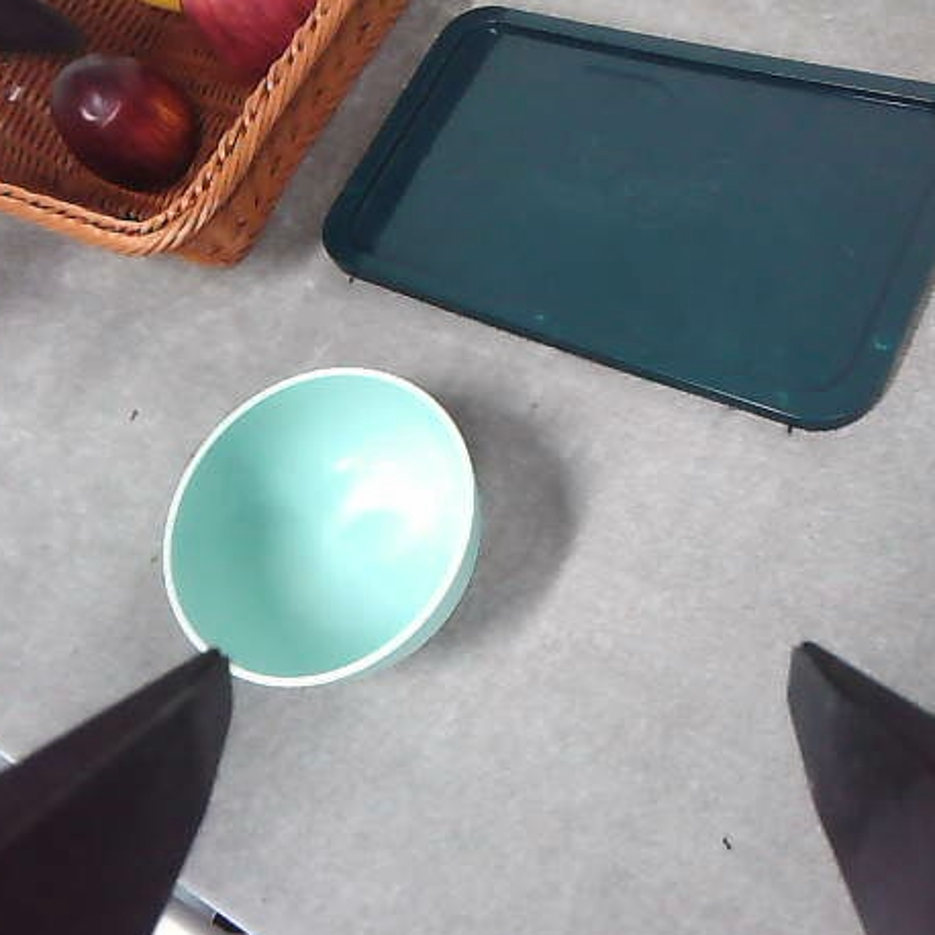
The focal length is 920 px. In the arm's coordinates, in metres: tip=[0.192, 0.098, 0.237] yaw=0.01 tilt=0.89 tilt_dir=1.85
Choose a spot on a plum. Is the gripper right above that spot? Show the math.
Plum: pixel (127, 121)
Going straight down, the gripper lands at: (706, 833)
Gap right in the image ≈ -0.241 m
Gap up in the image ≈ 0.317 m
Image right, in the arm's axes = (cos(yaw), sin(yaw)) = (cos(0.01), sin(0.01)) = (1.000, 0.010)
Image up, in the arm's axes = (-sin(yaw), cos(yaw)) = (-0.010, 1.000)
Move = gap right × image right + gap up × image up = -0.241 × (1.000, 0.010) + 0.317 × (-0.010, 1.000) = (-0.244, 0.315) m
Target = tip + move = (0.192, 0.098) + (-0.244, 0.315) = (-0.052, 0.413) m
Distance to move = √((-0.244)² + 0.315²) = 0.398 m
Lined up (within 0.02 m)? 0.398 ≥ 0.02, so no
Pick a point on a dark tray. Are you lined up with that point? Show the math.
Dark tray: pixel (658, 203)
Going straight down, the gripper lands at: (706, 833)
Gap right in the image ≈ 0.004 m
Gap up in the image ≈ 0.256 m
Image right, in the arm's axes = (cos(yaw), sin(yaw)) = (cos(0.01), sin(0.01)) = (1.000, 0.010)
Image up, in the arm's axes = (-sin(yaw), cos(yaw)) = (-0.010, 1.000)
Move = gap right × image right + gap up × image up = 0.004 × (1.000, 0.010) + 0.256 × (-0.010, 1.000) = (0.001, 0.256) m
Target = tip + move = (0.192, 0.098) + (0.001, 0.256) = (0.193, 0.354) m
Distance to move = √(0.001² + 0.256²) = 0.256 m
Lined up (within 0.02 m)? 0.256 ≥ 0.02, so no
